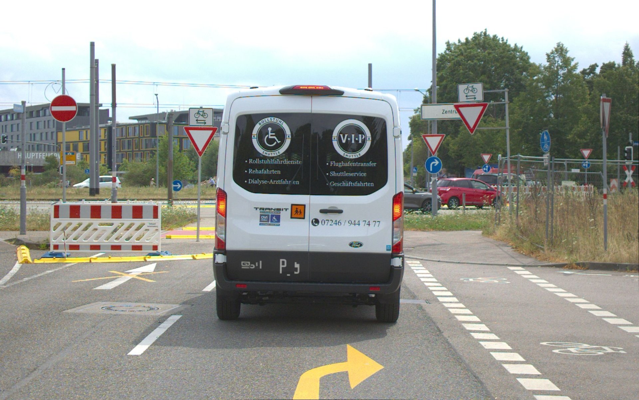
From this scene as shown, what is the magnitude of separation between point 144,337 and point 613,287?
895cm

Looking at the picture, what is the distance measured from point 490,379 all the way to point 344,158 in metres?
3.02

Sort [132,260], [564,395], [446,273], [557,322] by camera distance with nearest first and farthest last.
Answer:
[564,395] < [557,322] < [446,273] < [132,260]

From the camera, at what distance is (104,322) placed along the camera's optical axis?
12.4m

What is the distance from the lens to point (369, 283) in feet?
36.5

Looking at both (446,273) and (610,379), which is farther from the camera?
(446,273)

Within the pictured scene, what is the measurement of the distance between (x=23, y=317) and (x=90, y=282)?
4549 millimetres

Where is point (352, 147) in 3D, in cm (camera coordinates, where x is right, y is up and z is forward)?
(35, 48, 1123)

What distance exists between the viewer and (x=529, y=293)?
16.5 m

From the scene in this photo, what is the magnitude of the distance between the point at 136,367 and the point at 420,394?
8.22 feet

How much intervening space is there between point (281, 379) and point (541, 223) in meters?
16.4

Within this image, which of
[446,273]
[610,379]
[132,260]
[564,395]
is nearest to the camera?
[564,395]

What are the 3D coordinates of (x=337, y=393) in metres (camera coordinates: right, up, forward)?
(0.15, -1.43, 8.29)

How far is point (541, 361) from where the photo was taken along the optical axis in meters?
10.2

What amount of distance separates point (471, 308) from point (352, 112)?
4.21 meters

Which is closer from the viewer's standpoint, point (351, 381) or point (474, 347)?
point (351, 381)

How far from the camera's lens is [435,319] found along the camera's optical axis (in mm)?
13189

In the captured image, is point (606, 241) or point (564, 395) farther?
point (606, 241)

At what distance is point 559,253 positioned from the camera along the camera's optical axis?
2169cm

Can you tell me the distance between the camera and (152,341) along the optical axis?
1095 cm

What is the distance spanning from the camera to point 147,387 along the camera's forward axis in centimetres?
856

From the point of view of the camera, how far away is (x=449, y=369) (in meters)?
9.58

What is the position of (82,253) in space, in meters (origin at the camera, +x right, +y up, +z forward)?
(-4.64, -1.13, 22.50)
